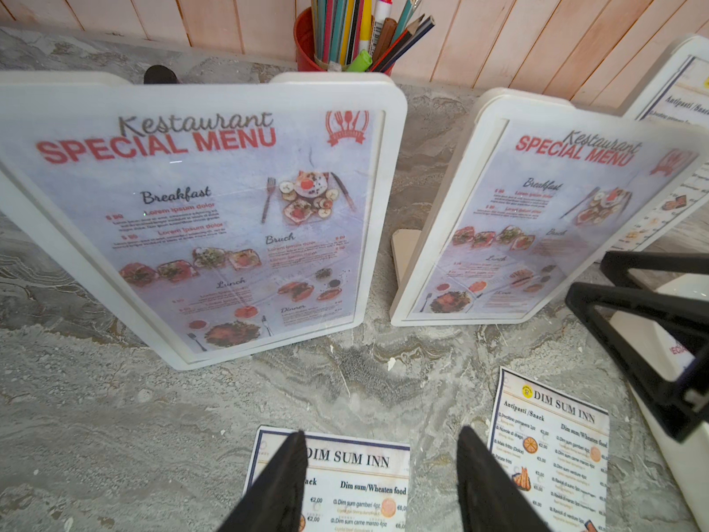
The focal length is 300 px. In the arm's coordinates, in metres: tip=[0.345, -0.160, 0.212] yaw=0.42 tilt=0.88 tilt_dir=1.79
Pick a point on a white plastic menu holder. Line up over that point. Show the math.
White plastic menu holder: at (204, 200)
Spot straight below the gripper: (331, 416)
Error right in the picture ≈ -0.078 m
Error up in the picture ≈ 0.094 m
Picture right, in the arm's axes = (cos(yaw), sin(yaw)) = (cos(0.42), sin(0.42)) = (0.913, 0.408)
Picture up, in the arm's axes = (-sin(yaw), cos(yaw)) = (-0.408, 0.913)
Move = error right × picture right + error up × picture up = -0.078 × (0.913, 0.408) + 0.094 × (-0.408, 0.913) = (-0.110, 0.054) m
Target = tip + move = (0.345, -0.160) + (-0.110, 0.054) = (0.235, -0.106) m
Distance to move = √((-0.110)² + 0.054²) = 0.123 m
Already lined up (within 0.02 m)? 0.123 ≥ 0.02, so no
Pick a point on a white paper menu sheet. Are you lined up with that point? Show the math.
White paper menu sheet: at (703, 102)
Spot straight below the gripper: (331, 416)
Error right in the picture ≈ 0.277 m
Error up in the picture ≈ 0.223 m
Picture right, in the arm's axes = (cos(yaw), sin(yaw)) = (cos(0.42), sin(0.42)) = (0.913, 0.408)
Picture up, in the arm's axes = (-sin(yaw), cos(yaw)) = (-0.408, 0.913)
Move = error right × picture right + error up × picture up = 0.277 × (0.913, 0.408) + 0.223 × (-0.408, 0.913) = (0.162, 0.317) m
Target = tip + move = (0.345, -0.160) + (0.162, 0.317) = (0.507, 0.157) m
Distance to move = √(0.162² + 0.317²) = 0.356 m
Lined up (within 0.02 m)? 0.356 ≥ 0.02, so no
